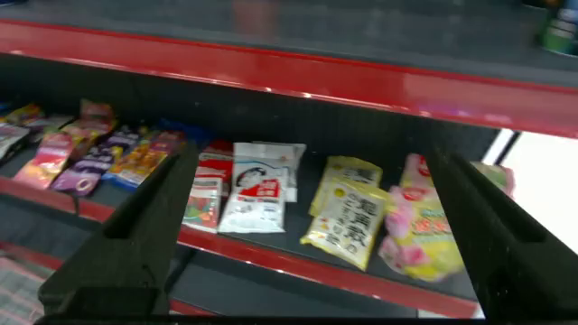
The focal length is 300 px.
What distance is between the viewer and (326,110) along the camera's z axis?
67.1cm

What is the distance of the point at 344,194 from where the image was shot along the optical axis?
2.112 ft

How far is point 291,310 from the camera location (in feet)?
2.88

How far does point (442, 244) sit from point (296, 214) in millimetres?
283

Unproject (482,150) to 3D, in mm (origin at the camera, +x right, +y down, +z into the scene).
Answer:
(412, -27, 629)

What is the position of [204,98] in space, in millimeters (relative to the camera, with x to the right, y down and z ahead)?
(-213, -163, 753)

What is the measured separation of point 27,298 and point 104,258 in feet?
4.36

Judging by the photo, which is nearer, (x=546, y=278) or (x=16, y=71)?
(x=546, y=278)

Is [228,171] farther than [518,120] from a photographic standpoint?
Yes

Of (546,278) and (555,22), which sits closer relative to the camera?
(546,278)

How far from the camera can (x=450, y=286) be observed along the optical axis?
53.4 cm

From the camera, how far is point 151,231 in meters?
0.09

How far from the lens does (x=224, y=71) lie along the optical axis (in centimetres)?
29.0

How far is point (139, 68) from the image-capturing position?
0.31 meters

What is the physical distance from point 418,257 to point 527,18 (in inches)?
14.95

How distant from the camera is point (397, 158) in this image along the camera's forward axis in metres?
0.71

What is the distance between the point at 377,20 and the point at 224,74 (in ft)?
0.65
